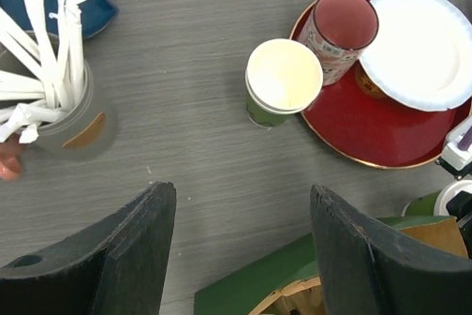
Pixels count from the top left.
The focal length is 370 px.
Operator: Determine the left-right offset of the red plate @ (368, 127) from the fingertips. Give it in cm.
Robot: 18.5 centimetres right
Operator: Are my fingertips within 20 centimetres of the takeout cup @ (85, 132)? Return a boolean.
Robot: false
Operator: What is the remaining forward travel for the fingers to reach the red plate (cm)?
Robot: ~29.2 centimetres
